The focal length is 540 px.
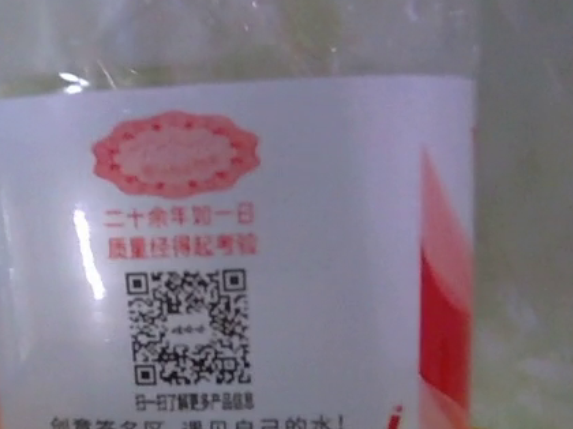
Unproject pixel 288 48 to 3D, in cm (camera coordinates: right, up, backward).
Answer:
(0.0, 3.2, -10.6)

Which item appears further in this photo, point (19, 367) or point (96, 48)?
point (96, 48)

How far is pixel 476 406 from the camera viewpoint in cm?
12.2

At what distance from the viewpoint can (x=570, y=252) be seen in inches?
4.72

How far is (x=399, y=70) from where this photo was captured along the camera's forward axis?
0.110 meters

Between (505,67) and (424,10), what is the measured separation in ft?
0.065

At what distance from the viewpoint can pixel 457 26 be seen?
0.110m

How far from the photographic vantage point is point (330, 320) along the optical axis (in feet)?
0.185

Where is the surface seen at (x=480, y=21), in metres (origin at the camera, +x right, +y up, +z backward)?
(0.037, 0.037, -0.111)

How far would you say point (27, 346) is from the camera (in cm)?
5.6

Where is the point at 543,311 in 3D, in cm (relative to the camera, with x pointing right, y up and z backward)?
(5.6, -2.1, -12.1)

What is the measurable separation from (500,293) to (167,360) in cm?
8.7

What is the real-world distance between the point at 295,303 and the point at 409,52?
72mm

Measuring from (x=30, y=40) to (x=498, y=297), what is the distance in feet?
0.357

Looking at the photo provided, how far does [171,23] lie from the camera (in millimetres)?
103

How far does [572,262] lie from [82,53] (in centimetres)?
11.0

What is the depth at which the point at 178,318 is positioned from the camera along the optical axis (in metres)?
0.054

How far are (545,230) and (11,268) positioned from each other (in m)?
0.105

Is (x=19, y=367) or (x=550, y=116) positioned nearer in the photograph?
(x=19, y=367)

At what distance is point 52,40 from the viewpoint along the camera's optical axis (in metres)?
0.100

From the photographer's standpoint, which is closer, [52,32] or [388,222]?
[388,222]
